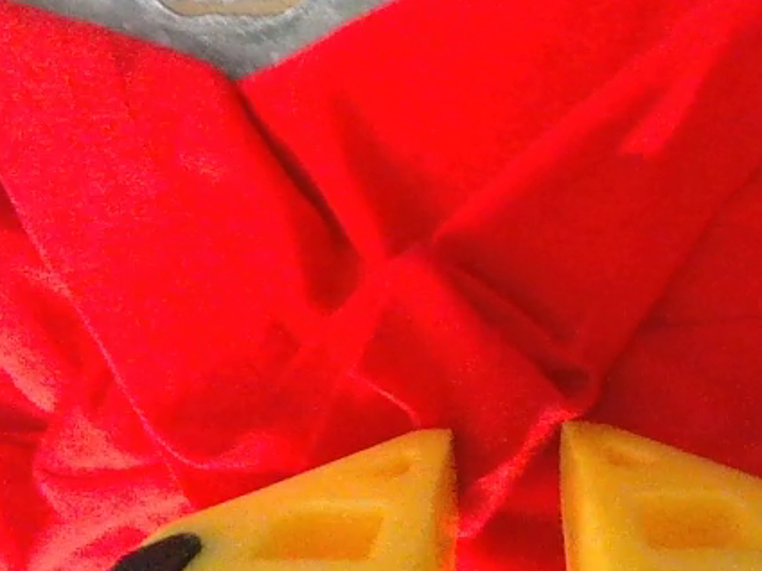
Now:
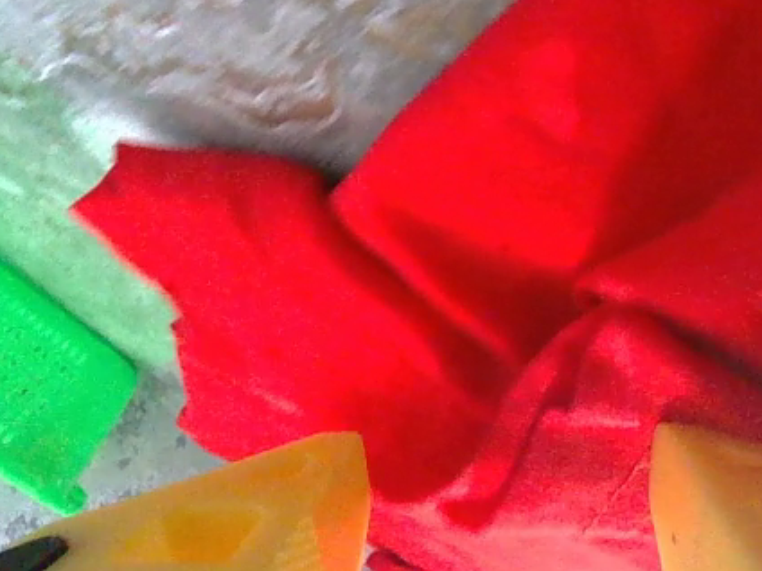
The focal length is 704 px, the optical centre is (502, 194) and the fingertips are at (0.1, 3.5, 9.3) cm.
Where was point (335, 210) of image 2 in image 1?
[251, 101]
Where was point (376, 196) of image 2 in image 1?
[321, 85]
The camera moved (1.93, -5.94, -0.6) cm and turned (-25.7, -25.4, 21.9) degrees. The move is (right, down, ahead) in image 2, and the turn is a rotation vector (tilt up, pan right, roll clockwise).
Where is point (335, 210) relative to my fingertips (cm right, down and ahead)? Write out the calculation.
Same point in image 1: (251, 101)
Lens distortion: small
Corrected for the turn = (251, 101) rotated by (25.7, 25.4, -21.9) degrees = (476, -188)
Parallax in y = -188 - 210 = -398 px
Pixels from centre = -188 - 194 = -382 px
Depth = (focal length · move down - pixels from centre · move ahead) / parallax = (704 · (-5.94) - (-382) · (-0.6)) / (-398) = (-4181.76 - 229.2) / (-398) = -4410.96 / (-398) = 11.1 cm
Right of the camera = (x - centre x) · depth / focal length = (335 - 502) · 11.1 / 704 = -2.6 cm
Down from the camera = (y - centre y) · depth / focal length = (210 - 194) · 11.1 / 704 = 0.3 cm
Offset = (right, down, depth) - fingertips = (-2.6, 0.3, 11.1) - (0.1, 3.5, 9.3) = (-2.7, -3.2, 1.8) cm
If I closed now, would that point be between the fingertips? no
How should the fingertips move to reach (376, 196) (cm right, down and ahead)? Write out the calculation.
Same point in image 1: (321, 85)
Lens distortion: small
Corrected for the turn = (321, 85) rotated by (25.7, 25.4, -21.9) degrees = (533, -247)
Parallax in y = -247 - 196 = -443 px
Pixels from centre = -247 - 194 = -441 px
Depth = (focal length · move down - pixels from centre · move ahead) / parallax = (704 · (-5.94) - (-441) · (-0.6)) / (-443) = (-4181.76 - 264.6) / (-443) = -4446.36 / (-443) = 10.0 cm
Right of the camera = (x - centre x) · depth / focal length = (376 - 502) · 10.0 / 704 = -1.8 cm
Down from the camera = (y - centre y) · depth / focal length = (196 - 194) · 10.0 / 704 = 0.0 cm
Offset = (right, down, depth) - fingertips = (-1.8, 0.0, 10.0) - (0.1, 3.5, 9.3) = (-1.9, -3.5, 0.7) cm
If I closed now, would that point be between the fingertips? no
